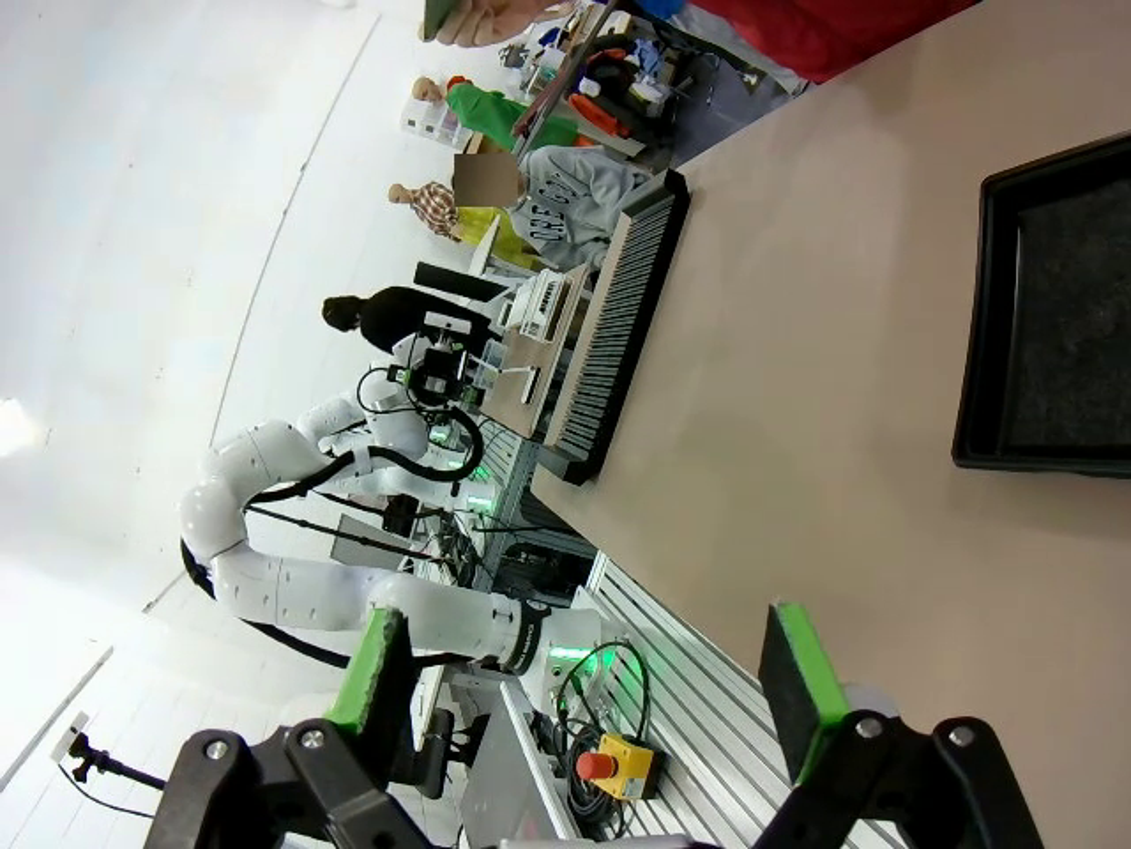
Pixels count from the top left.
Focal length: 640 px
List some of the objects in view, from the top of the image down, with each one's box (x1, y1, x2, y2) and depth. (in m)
- black plastic tray: [953, 134, 1131, 478], 0.273 m
- red emergency stop button: [576, 752, 619, 780], 0.746 m

